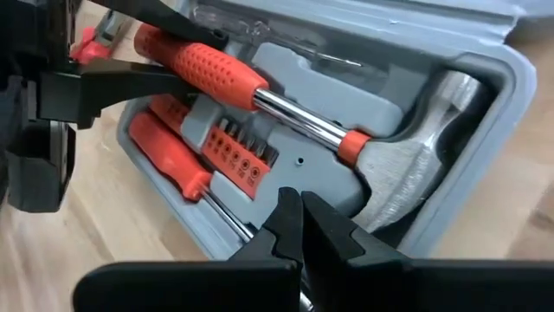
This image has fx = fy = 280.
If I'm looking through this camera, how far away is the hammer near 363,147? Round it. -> Roughly 10 cm from the viewpoint.
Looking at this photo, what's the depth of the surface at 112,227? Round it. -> 19 cm.
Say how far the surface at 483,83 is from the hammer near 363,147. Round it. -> Just about 4 cm.
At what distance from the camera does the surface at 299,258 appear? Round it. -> Maybe 6 cm.
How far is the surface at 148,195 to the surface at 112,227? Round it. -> 4 cm or so.
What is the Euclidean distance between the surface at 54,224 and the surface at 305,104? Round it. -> It's about 24 cm.
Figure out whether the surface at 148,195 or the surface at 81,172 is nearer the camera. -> That would be the surface at 148,195.
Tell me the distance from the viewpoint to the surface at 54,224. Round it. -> Depth: 23 cm.
